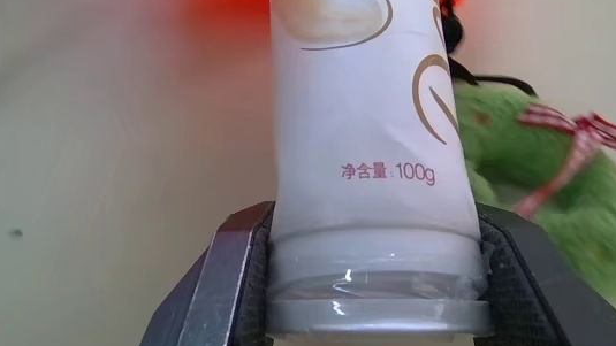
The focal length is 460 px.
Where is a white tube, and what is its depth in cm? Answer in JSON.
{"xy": [355, 115], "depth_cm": 8.4}
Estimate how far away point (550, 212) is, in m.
0.137
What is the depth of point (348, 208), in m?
0.076
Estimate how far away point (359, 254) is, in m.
0.072
